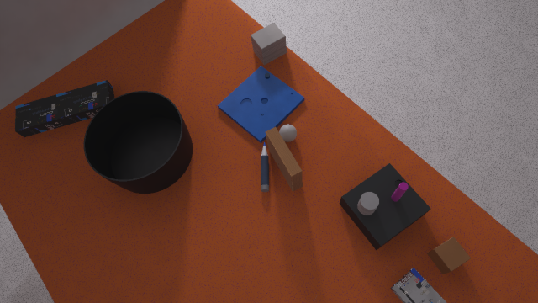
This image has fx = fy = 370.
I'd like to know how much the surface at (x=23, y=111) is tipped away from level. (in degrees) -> 0
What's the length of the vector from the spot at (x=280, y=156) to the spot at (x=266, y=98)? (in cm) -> 21.0
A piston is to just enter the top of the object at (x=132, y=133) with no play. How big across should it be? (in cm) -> 20.4
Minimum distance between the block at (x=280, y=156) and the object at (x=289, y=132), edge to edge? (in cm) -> 1.2
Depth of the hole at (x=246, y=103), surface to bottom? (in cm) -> 0.3
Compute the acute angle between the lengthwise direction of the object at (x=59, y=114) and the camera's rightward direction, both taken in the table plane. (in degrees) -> 16
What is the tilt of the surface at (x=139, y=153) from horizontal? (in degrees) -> 0
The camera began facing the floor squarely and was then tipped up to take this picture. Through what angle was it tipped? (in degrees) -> 25
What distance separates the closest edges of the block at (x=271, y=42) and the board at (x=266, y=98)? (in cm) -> 1.2
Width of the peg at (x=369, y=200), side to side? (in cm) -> 3.4
